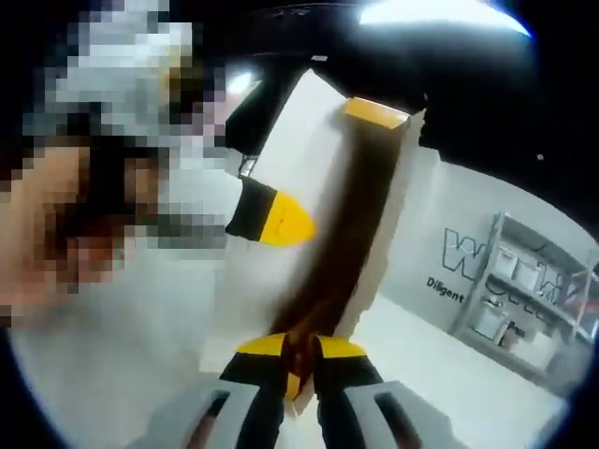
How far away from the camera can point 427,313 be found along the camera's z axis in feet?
6.13

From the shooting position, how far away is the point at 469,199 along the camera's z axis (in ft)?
5.83

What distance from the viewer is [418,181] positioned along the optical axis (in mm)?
2200

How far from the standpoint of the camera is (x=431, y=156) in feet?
6.92

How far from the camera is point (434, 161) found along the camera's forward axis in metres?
2.09

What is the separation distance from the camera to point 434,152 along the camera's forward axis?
2088mm
